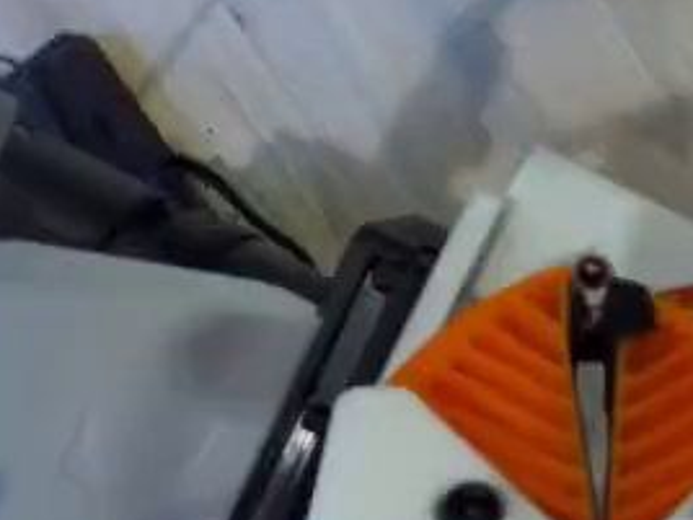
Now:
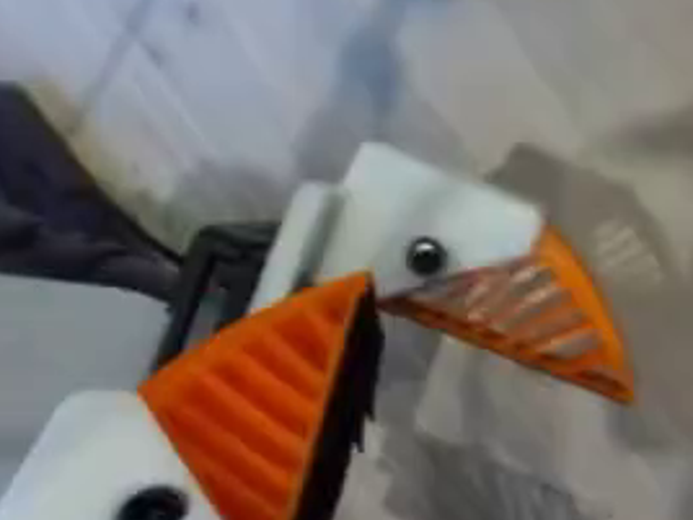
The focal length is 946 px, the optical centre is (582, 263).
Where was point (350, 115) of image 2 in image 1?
[443, 95]
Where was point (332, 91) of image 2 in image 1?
[424, 73]
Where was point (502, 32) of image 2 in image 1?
[610, 24]
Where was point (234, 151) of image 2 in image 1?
[315, 127]
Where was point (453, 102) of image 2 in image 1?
[552, 93]
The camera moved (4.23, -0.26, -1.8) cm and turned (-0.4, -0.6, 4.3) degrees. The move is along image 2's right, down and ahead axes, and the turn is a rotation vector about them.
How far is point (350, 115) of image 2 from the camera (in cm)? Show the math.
Match in image 1: (443, 95)
Lens distortion: small
Corrected for the turn = (443, 95) rotated by (0.4, 0.6, -4.3) degrees = (440, 99)
Shift in x = 440 - 350 = 90 px
Pixels from centre = 440 - 582 = -142 px
Depth = (focal length * move right - pixels from centre * move ahead) / shift = (946 * 4.23 - (-142) * (-1.8)) / 90 = (4001.58 - 255.6) / 90 = 3745.98 / 90 = 41.6 cm
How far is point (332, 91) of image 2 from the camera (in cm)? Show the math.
Match in image 1: (424, 73)
Lens distortion: small
Corrected for the turn = (424, 73) rotated by (0.4, 0.6, -4.3) degrees = (420, 78)
Shift in x = 420 - 332 = 88 px
Pixels from centre = 420 - 582 = -162 px
Depth = (focal length * move right - pixels from centre * move ahead) / shift = (946 * 4.23 - (-162) * (-1.8)) / 88 = (4001.58 - 291.6) / 88 = 3709.98 / 88 = 42.2 cm
